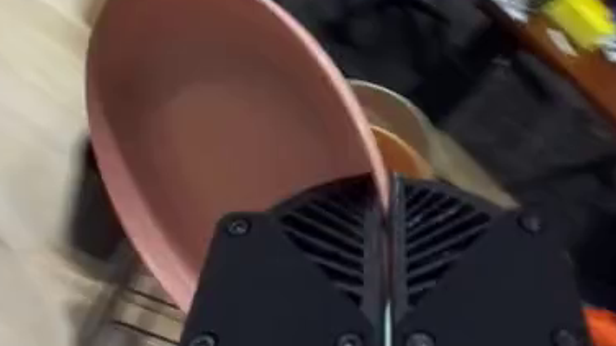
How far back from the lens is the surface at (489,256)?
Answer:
~0.144 metres
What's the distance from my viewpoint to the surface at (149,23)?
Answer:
~0.228 metres
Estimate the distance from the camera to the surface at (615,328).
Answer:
~0.629 metres
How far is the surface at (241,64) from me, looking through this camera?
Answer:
~0.218 metres
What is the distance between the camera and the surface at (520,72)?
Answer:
~2.962 metres
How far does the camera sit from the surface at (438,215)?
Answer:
~0.165 metres
